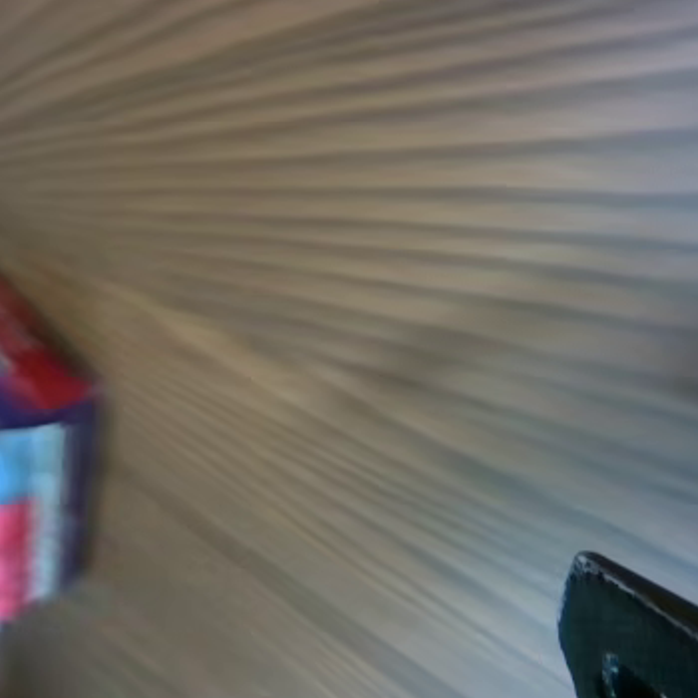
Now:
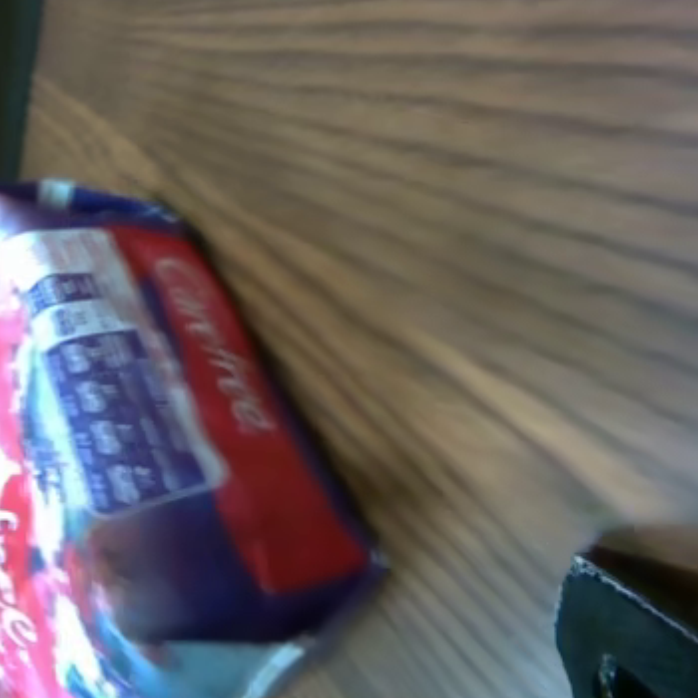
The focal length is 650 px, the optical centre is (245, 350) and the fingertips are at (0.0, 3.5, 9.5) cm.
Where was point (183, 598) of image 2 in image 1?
[0, 416]
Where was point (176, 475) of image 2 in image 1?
out of view
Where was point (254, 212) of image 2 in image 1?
[30, 253]
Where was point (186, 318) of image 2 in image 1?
out of view
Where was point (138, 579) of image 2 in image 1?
out of view
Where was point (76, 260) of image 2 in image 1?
out of view
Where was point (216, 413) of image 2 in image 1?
[7, 343]
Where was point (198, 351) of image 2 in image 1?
out of view
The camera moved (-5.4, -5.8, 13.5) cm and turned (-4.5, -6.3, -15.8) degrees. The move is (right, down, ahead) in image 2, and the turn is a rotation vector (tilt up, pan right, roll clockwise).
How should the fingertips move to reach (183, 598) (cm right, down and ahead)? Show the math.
Match in image 1: (0, 416)
Lens distortion: small
With the camera's turn undone = (0, 416) rotated by (4.5, 6.3, 15.8) degrees = (77, 307)
Disparity in y = 307 - 598 = -291 px
Pixels from centre = 307 - 350 = -43 px
Depth = (focal length * move down - pixels from centre * move ahead) / disparity = (650 * (-5.8) - (-43) * 13.5) / (-291) = (-3770 - (-580.5)) / (-291) = -3189.5 / (-291) = 11.0 cm
Right of the camera = (x - centre x) * depth / focal length = (183 - 245) * 11.0 / 650 = -1.0 cm
Down from the camera = (y - centre y) * depth / focal length = (598 - 350) * 11.0 / 650 = 4.2 cm
Offset = (right, down, depth) - fingertips = (-1.0, 4.2, 11.0) - (0.0, 3.5, 9.5) = (-1.0, 0.7, 1.5) cm
Between the fingers? maybe
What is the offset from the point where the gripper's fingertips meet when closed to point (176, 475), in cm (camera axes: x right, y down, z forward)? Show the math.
Match in image 1: out of view, so can't triangulate
Estimated depth: about 11.8 cm
Right of the camera = (x - centre x) * depth / focal length = (176 - 245) * 11.8 / 650 = -1.3 cm
Down from the camera = (y - centre y) * depth / focal length = (475 - 350) * 11.8 / 650 = 2.3 cm
Offset = (right, down, depth) - fingertips = (-1.3, 2.3, 11.8) - (0.0, 3.5, 9.5) = (-1.3, -1.2, 2.3) cm
Between the fingers? no
